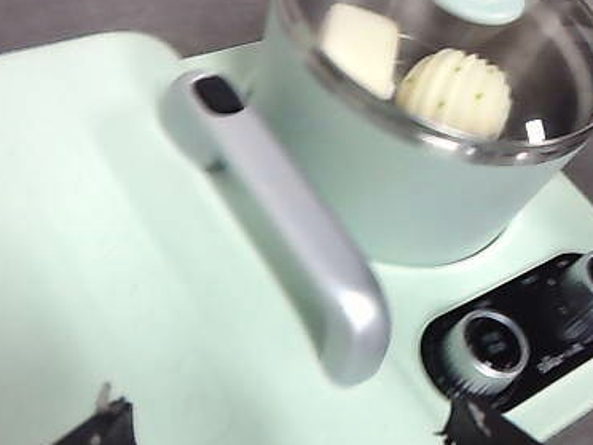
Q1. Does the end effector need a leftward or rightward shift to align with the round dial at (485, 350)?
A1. Right

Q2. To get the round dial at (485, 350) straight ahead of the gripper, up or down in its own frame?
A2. Down

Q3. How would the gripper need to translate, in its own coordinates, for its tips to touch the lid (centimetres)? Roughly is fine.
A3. Right: 8 cm, up: 3 cm, forward: 25 cm

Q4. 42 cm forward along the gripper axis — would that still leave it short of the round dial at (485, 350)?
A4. No

